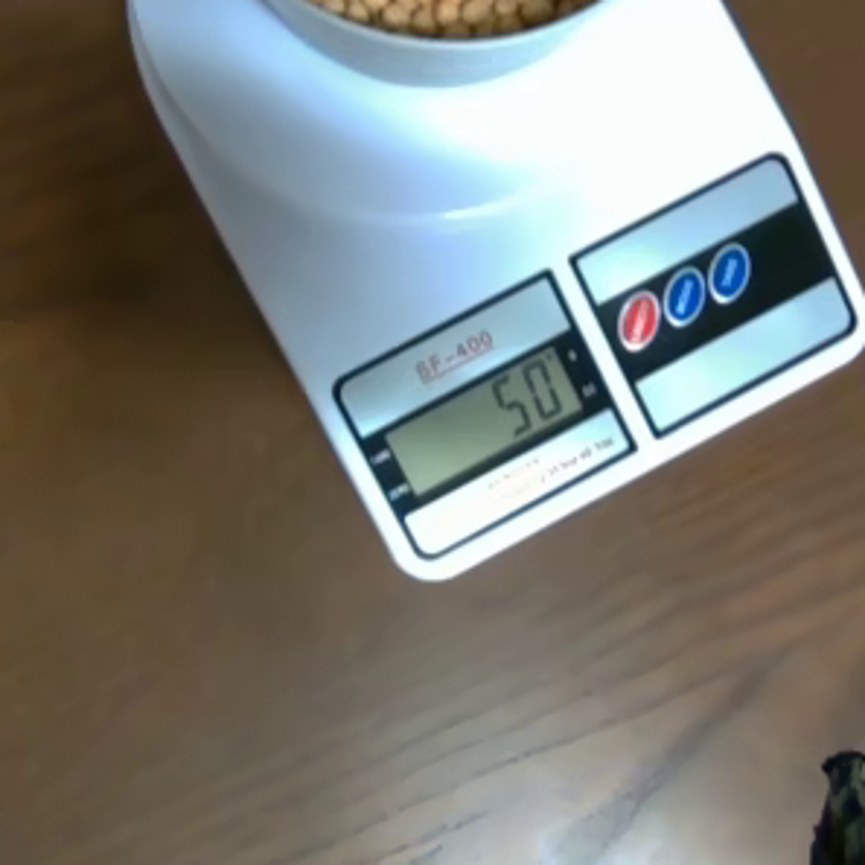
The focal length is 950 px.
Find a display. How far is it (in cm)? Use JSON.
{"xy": [505, 412], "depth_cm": 25.6}
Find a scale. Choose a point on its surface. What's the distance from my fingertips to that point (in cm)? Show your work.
Where the fingertips would meet: pixel (397, 835), depth ~ 9.5 cm
Scale: pixel (342, 237), depth ~ 24.8 cm
Ahead = object depth - fingertip depth = 24.8 - 9.5 = 15.3 cm
Right of the fingertips ~ -1.6 cm
Down from the fingertips ~ -10.3 cm
Total distance = sqrt(ahead**2 + right**2 + down**2) = sqrt(15.3**2 + (-1.6)**2 + (-10.3)**2) = 18.5 cm
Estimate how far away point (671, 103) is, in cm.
25.6
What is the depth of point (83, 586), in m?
0.27
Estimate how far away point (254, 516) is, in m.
0.27
